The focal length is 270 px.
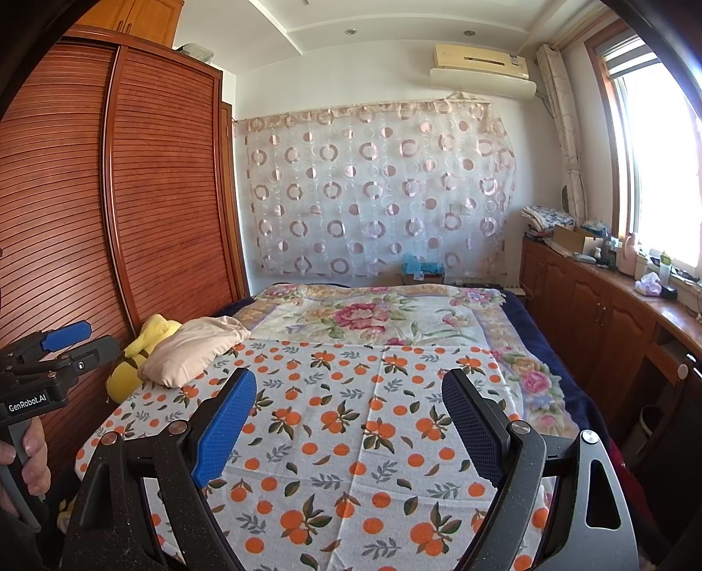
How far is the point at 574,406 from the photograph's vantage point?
0.56m

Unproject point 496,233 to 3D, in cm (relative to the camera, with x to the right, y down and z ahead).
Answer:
(110.7, -52.0, 185.2)

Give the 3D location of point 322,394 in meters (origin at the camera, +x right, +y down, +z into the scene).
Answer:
(-0.041, 0.133, 0.379)

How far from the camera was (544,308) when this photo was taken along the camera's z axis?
1529mm

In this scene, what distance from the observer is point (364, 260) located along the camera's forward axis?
218.3cm

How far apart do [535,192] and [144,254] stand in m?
2.46

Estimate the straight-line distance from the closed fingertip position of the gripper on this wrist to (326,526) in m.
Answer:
0.18

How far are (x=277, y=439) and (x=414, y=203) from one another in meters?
1.97

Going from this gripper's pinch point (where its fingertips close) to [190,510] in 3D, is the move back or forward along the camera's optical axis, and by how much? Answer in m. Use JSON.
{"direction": "back", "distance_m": 0.087}

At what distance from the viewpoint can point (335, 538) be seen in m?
0.18

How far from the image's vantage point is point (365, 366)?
1.450 ft

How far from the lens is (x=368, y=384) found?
0.40 m

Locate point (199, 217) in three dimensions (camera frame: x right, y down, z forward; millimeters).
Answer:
(-716, -397, 1121)

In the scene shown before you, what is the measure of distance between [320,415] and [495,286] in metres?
1.91

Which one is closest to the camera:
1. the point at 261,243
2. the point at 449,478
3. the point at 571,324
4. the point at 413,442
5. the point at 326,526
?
the point at 326,526

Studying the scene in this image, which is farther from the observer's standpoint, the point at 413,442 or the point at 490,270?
the point at 490,270

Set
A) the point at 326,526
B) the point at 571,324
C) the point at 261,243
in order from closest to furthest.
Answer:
the point at 326,526, the point at 571,324, the point at 261,243

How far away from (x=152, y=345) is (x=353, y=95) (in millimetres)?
2122

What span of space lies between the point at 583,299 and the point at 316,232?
1949mm

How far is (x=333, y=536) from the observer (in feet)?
0.59

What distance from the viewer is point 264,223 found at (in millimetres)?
2213

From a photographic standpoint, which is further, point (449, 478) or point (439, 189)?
point (439, 189)

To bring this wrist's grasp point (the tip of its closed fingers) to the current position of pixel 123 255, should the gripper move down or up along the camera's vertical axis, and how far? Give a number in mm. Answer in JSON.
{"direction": "up", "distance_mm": 198}

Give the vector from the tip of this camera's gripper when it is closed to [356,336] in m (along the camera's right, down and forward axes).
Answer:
(0.019, 0.100, 0.940)

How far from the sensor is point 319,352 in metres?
0.48

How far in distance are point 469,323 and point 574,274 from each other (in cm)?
80.9

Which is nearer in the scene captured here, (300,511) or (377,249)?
(300,511)
